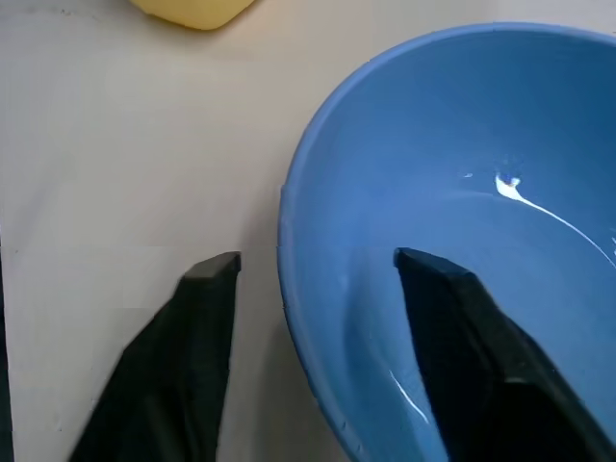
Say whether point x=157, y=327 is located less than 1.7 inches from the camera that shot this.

no

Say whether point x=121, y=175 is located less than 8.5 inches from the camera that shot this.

yes

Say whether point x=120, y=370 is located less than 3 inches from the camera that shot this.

yes

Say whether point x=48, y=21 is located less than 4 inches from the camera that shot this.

no

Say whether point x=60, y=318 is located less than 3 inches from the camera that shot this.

no

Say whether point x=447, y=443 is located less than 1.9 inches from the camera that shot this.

no

